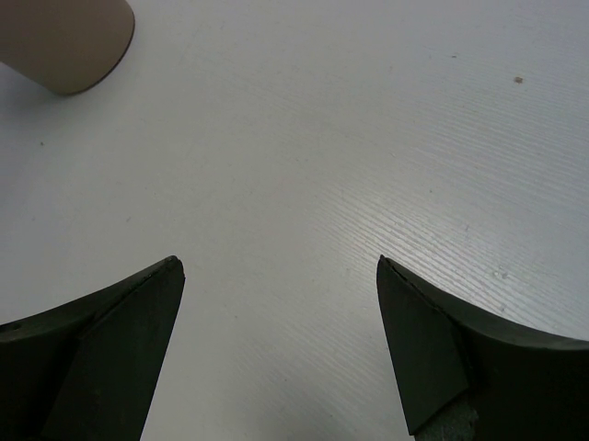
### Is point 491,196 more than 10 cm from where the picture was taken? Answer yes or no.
Yes.

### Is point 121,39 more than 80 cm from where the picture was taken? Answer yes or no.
No.

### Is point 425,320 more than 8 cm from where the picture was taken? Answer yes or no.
Yes.

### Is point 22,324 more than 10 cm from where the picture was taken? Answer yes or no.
No.

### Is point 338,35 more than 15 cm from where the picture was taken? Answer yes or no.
Yes.

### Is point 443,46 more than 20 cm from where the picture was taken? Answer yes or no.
Yes.

